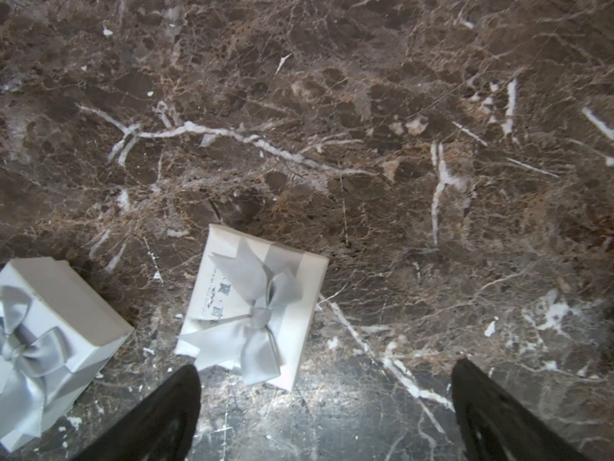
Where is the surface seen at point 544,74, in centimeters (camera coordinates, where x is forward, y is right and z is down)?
(17.9, 17.8, -10.9)

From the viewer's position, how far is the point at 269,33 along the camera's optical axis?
19.8 cm

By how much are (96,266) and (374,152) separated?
8.66 inches

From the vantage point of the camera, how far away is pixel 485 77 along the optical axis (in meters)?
0.183

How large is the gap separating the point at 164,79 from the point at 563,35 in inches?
11.90

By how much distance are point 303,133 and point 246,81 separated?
0.057m

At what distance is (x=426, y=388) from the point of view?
178 mm

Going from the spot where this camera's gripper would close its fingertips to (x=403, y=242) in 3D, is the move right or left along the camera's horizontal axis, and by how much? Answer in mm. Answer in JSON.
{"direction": "right", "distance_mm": 63}

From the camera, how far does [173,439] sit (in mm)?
85

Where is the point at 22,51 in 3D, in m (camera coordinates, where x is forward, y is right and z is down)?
(0.212, -0.217, -0.127)

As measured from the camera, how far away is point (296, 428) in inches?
7.29

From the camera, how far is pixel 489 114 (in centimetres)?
18.2

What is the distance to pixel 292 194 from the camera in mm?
192

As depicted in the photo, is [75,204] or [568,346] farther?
[75,204]

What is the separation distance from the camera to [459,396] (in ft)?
0.285

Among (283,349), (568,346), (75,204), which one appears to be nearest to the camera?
(283,349)

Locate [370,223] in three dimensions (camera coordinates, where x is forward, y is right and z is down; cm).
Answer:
(18.6, 4.8, -0.5)

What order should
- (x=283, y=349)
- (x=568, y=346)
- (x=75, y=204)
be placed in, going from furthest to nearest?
(x=75, y=204)
(x=568, y=346)
(x=283, y=349)

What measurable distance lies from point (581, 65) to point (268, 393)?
323 mm

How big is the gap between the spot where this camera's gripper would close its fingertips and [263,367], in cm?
6.3

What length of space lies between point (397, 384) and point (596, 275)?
6.35 inches

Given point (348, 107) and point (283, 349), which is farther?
point (348, 107)

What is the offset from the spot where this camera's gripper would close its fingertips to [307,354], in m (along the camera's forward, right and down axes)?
(0.092, -0.006, 0.033)

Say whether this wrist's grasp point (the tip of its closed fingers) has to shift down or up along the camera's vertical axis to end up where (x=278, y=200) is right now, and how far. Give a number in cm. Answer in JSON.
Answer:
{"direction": "up", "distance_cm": 7.1}

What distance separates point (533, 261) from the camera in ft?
0.575

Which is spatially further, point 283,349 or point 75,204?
point 75,204

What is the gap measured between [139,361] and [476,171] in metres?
0.278
